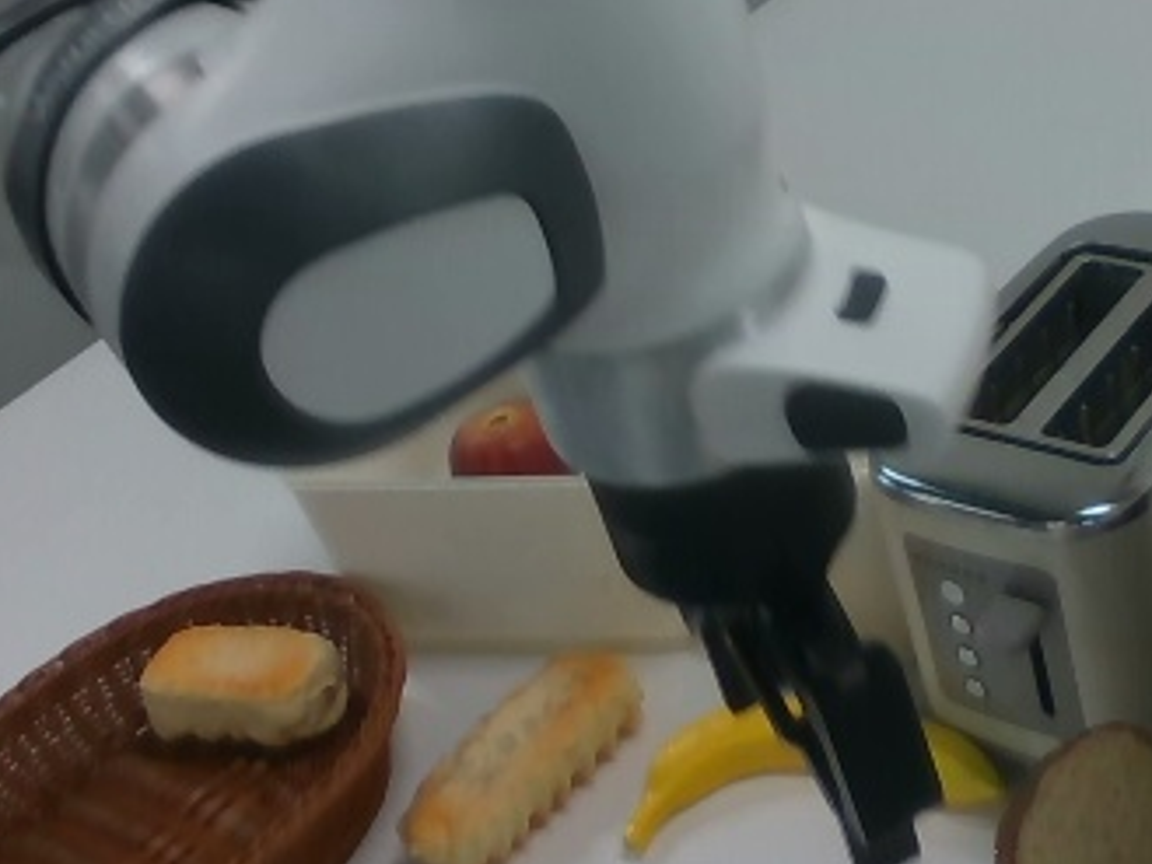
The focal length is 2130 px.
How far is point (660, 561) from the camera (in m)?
0.601
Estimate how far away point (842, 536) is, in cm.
61.7
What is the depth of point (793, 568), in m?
0.604
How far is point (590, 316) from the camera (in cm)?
53.7
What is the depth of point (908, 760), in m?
0.619
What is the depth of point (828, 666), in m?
0.603
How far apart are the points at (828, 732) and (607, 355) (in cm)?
13.5
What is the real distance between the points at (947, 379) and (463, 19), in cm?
15.6
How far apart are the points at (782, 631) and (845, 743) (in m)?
0.037
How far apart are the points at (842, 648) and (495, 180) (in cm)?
19.6
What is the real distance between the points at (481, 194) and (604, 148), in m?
0.040
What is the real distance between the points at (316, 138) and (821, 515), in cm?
20.0
